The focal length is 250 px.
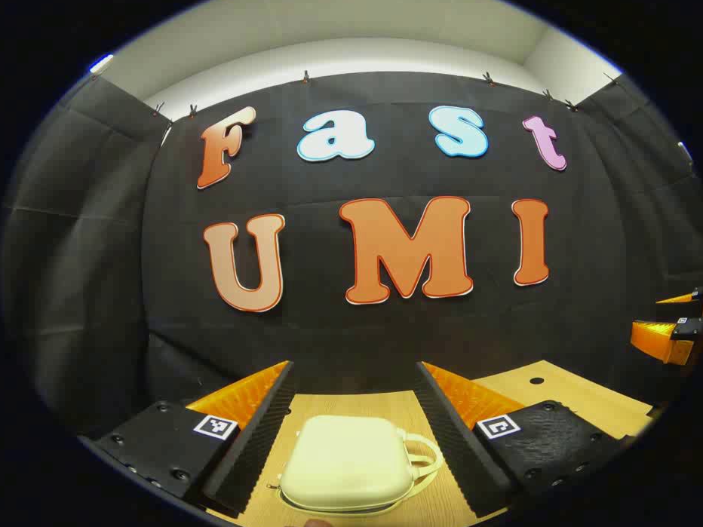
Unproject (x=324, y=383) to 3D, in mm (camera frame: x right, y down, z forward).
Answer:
(-91, 459, 720)

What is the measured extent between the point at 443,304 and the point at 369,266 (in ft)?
0.846

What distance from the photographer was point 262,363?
2.391 ft

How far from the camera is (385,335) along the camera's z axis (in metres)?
0.692

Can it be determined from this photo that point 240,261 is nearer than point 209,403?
No

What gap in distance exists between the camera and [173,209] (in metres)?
0.718

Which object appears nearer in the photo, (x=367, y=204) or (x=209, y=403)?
(x=209, y=403)

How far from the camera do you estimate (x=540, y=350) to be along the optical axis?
0.648 meters

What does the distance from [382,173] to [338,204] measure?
0.538 feet

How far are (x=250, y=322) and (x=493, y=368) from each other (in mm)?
855

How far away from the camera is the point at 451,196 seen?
633 millimetres

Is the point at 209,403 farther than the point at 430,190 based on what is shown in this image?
No

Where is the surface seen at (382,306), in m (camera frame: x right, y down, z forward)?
(0.091, 0.142, 0.687)

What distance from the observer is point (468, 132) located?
0.615 m

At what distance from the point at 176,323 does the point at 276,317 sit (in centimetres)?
46.6

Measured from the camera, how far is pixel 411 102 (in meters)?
0.625

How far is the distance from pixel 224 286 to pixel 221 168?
0.462 m

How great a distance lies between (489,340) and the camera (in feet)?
2.157

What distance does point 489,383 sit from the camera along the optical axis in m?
0.627

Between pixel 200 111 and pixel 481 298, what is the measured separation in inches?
53.53

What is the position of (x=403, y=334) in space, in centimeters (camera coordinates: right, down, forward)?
(15.6, 24.3, 68.9)
